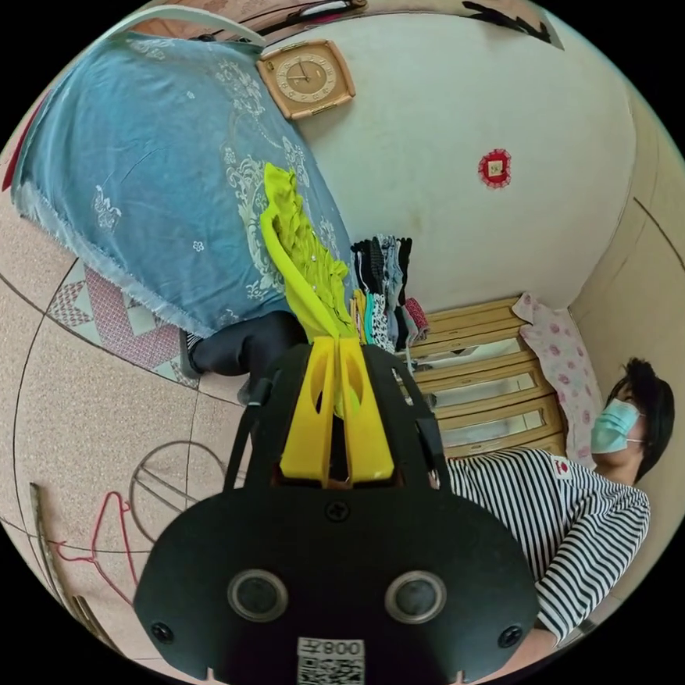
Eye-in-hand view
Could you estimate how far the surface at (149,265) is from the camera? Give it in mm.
about 369 mm
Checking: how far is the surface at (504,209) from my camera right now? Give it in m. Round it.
about 1.33 m
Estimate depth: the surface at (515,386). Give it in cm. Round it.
about 195 cm
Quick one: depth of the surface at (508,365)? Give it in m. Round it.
about 2.03 m
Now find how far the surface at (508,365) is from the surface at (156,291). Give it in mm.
about 2860 mm
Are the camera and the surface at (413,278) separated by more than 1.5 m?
yes
